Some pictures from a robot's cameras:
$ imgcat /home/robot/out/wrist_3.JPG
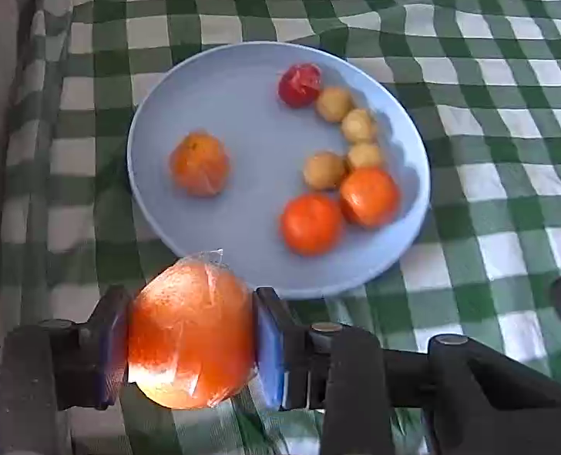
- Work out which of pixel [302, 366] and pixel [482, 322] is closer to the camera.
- pixel [302, 366]
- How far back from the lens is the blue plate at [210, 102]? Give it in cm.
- about 39.6 centimetres
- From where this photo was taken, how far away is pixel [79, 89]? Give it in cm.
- about 39.6 centimetres
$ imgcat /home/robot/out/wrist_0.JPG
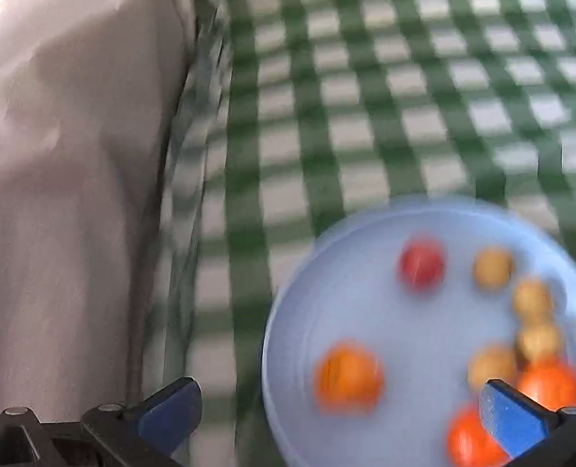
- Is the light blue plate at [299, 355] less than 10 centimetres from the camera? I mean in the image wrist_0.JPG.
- no
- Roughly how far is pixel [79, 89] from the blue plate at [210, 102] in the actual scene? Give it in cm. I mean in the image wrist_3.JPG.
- about 10.0 centimetres
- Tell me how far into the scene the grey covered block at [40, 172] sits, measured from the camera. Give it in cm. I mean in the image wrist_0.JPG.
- about 20.1 centimetres
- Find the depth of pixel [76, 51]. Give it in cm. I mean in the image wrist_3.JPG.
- about 41.2 centimetres
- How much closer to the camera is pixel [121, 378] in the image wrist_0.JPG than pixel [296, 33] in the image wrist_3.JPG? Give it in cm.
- 24.4 centimetres
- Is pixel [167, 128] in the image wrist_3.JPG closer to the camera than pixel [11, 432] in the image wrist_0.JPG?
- no
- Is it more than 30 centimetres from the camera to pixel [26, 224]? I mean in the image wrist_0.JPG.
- no
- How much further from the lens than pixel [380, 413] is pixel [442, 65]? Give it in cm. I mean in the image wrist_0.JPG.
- about 16.0 centimetres
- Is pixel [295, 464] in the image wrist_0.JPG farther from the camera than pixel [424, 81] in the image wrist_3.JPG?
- no
